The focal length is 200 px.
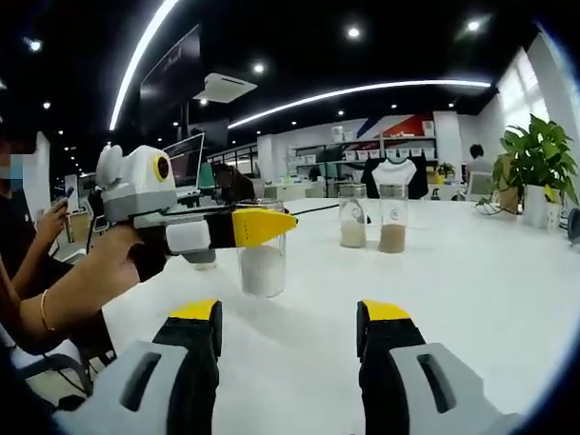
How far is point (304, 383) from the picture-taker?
110 mm

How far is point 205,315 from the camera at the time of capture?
85 millimetres

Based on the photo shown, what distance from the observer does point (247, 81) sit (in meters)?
2.630

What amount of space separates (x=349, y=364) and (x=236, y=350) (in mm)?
97

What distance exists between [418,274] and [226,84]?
11.277ft

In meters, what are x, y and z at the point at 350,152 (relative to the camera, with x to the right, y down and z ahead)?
(1.658, -1.755, 5.093)

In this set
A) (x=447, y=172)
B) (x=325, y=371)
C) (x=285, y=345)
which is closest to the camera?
(x=325, y=371)

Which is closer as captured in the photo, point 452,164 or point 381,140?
point 452,164

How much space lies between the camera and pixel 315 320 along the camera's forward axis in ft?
0.611

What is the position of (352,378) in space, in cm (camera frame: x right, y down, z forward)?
(4.6, 12.0, 10.8)

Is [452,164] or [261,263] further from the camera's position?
[452,164]

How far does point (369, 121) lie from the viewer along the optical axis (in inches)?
188.38

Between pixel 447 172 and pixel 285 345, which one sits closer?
pixel 285 345

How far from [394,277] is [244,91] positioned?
12.112 ft

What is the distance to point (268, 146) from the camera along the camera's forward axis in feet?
18.165

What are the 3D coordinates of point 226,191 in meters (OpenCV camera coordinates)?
(-0.760, -0.305, 2.302)

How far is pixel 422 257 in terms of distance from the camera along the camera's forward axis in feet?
0.955

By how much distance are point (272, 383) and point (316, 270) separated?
20.2 centimetres

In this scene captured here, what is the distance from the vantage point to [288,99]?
415.0 cm

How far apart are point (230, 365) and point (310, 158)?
18.853 ft

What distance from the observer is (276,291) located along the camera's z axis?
0.178 m

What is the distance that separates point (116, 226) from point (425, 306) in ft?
1.056

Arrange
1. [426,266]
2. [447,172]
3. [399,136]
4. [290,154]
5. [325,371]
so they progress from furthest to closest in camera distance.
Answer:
[290,154] → [399,136] → [447,172] → [426,266] → [325,371]
